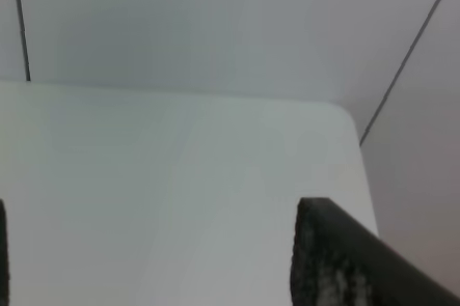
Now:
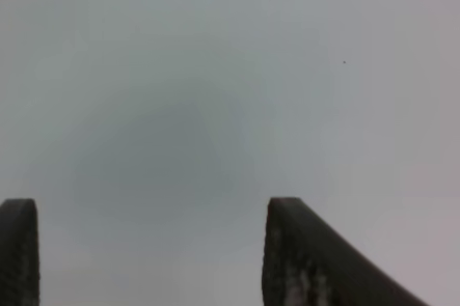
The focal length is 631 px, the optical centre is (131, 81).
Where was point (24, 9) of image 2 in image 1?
out of view
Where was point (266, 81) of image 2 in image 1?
out of view
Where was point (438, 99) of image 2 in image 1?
out of view
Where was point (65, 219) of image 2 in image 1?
out of view
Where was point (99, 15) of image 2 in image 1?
hidden
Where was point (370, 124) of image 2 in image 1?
out of view
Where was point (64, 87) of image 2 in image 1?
out of view
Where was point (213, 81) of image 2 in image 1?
out of view
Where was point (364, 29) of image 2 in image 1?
[247, 300]
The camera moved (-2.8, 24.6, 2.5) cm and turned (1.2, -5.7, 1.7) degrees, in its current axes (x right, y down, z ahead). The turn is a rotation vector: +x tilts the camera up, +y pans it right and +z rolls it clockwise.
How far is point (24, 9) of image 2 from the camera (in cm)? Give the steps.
In image 1: out of view, so can't triangulate
Depth by eye ≈ 54.6 cm
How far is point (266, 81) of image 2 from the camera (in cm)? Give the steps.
In image 1: out of view, so can't triangulate
Depth by eye ≈ 49.0 cm
